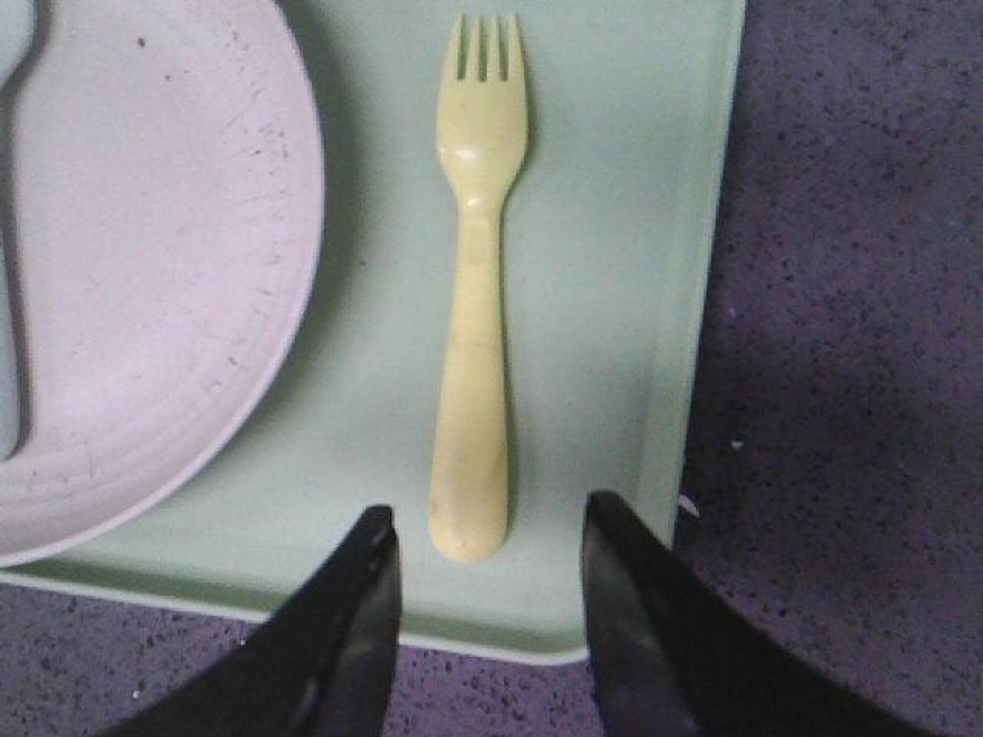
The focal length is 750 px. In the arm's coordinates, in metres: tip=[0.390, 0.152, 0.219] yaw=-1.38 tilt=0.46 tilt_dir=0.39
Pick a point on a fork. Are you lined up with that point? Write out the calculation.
Fork: at (483, 118)
Going straight down, the gripper lands at: (538, 492)
Gap right in the image ≈ -0.012 m
Gap up in the image ≈ 0.108 m
Image right, in the arm's axes = (cos(yaw), sin(yaw)) = (cos(-1.38), sin(-1.38)) = (0.190, -0.982)
Image up, in the arm's axes = (-sin(yaw), cos(yaw)) = (0.982, 0.190)
Move = gap right × image right + gap up × image up = -0.012 × (0.190, -0.982) + 0.108 × (0.982, 0.190) = (0.104, 0.032) m
Goal = tip + move = (0.390, 0.152) + (0.104, 0.032) = (0.494, 0.184) m
Distance to move = √(0.104² + 0.032²) = 0.109 m
Lined up (within 0.02 m)? 0.109 ≥ 0.02, so no
